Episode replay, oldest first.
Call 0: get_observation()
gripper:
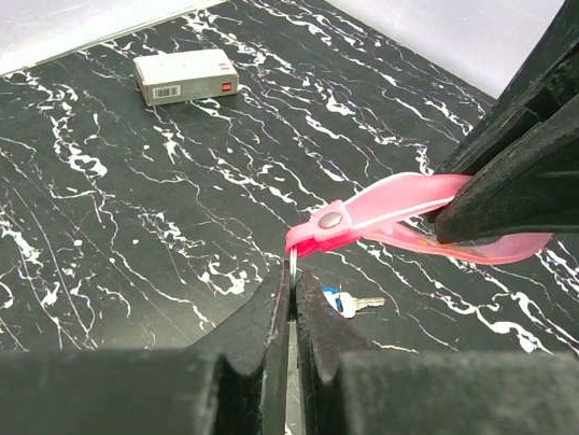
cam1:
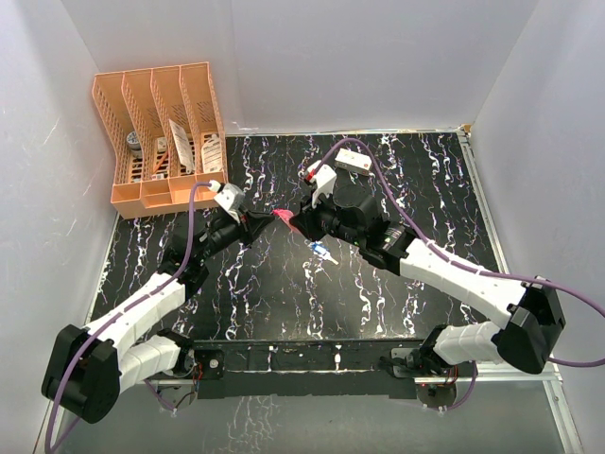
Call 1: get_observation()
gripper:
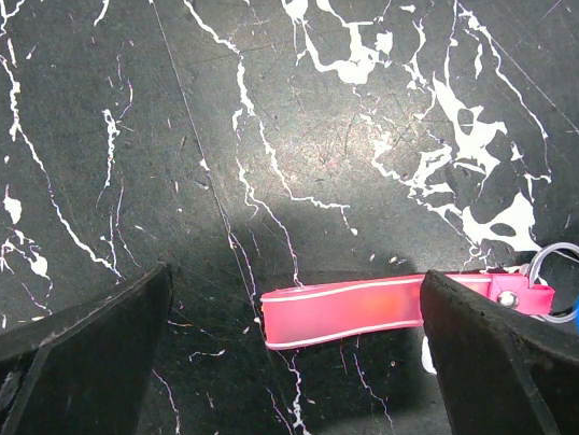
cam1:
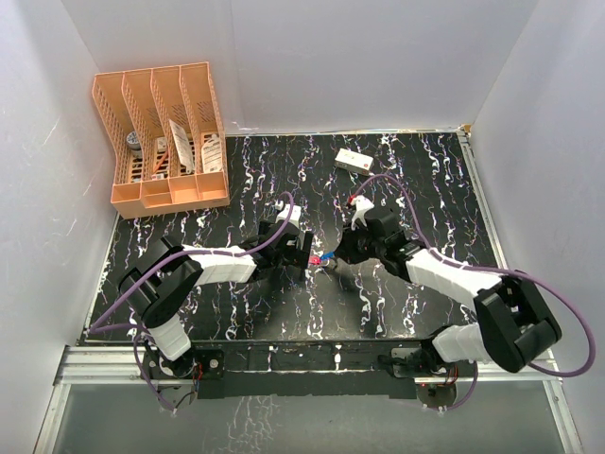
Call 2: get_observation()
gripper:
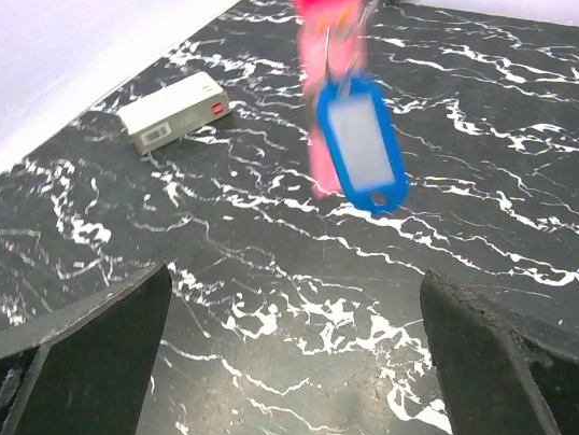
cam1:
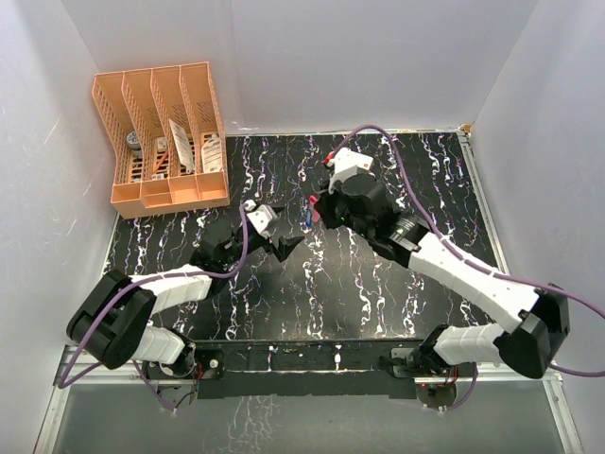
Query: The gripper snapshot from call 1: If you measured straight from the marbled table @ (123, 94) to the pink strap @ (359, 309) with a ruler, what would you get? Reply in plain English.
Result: Close to 0.113 meters.
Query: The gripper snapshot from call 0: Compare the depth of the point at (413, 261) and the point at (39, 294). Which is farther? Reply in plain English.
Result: The farther one is the point at (413, 261).
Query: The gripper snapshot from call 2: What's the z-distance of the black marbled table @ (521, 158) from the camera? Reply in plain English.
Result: It's 0.390 meters away.
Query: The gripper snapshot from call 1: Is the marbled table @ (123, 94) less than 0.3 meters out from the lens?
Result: yes
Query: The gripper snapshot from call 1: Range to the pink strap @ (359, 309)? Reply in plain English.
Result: Maybe 0.144 meters.
